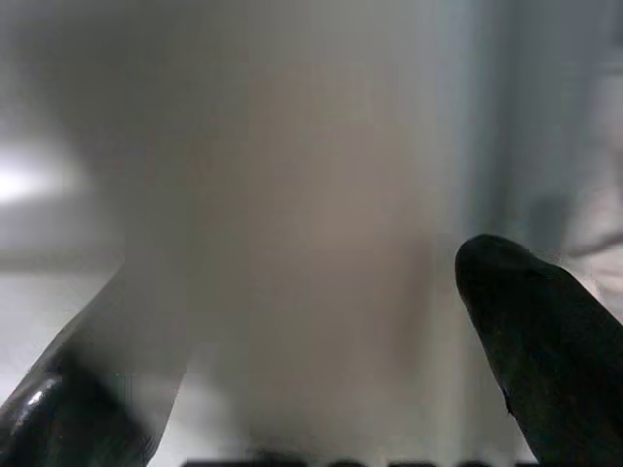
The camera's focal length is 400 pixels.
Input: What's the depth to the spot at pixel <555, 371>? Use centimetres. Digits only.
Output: 6.3
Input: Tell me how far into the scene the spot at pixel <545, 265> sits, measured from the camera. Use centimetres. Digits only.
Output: 7.9
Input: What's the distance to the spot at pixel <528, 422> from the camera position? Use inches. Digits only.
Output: 2.8
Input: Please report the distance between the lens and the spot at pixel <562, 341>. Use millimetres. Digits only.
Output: 62
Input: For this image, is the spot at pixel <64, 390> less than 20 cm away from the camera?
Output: yes
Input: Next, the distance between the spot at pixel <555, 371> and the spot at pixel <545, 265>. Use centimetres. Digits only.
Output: 2.3
